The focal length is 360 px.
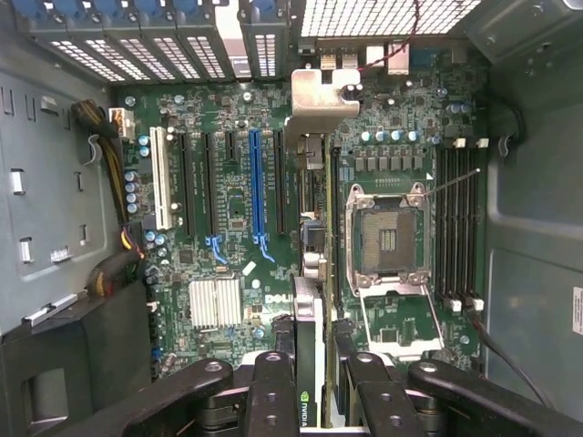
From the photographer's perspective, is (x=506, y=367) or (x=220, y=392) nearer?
(x=220, y=392)

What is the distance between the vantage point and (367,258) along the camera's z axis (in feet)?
1.054

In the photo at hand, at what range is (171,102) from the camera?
30.4 centimetres

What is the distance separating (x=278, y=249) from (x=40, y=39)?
8.58 inches

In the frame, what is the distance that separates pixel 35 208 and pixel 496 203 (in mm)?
347

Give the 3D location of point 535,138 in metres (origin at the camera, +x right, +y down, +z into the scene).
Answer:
(0.181, -0.062, 0.262)

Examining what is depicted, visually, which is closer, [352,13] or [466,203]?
[352,13]

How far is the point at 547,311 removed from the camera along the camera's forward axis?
0.836 feet

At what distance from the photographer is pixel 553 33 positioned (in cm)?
20.8

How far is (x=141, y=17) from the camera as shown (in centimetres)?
19.4

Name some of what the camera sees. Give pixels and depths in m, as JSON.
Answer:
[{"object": "green motherboard", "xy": [228, 209], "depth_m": 0.314}]

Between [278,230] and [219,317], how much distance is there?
3.68 inches

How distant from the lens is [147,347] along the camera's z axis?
30.0 cm

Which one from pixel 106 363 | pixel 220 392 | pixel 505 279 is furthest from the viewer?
pixel 505 279

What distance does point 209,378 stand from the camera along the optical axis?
0.314 ft

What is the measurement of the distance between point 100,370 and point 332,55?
282 mm

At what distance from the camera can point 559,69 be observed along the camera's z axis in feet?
0.765

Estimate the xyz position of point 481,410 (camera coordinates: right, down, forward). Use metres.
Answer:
(0.046, 0.045, 0.086)
